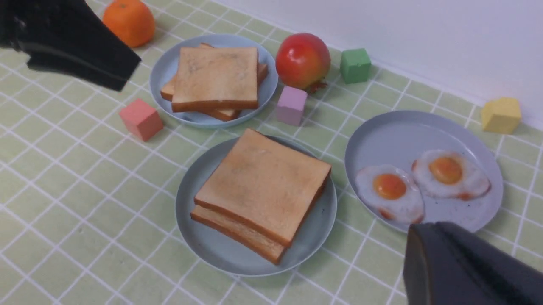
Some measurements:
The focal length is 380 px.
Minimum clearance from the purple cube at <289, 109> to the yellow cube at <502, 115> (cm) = 23.7
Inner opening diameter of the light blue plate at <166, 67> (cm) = 17.5
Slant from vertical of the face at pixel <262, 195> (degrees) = 87
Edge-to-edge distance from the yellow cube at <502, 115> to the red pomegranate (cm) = 21.2
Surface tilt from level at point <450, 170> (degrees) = 4
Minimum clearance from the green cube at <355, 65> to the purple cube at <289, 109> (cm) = 8.4
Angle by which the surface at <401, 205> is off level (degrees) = 7
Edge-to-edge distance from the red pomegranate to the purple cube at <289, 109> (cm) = 1.1
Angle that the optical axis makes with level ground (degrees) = 54
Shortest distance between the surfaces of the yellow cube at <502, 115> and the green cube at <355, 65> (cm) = 16.0
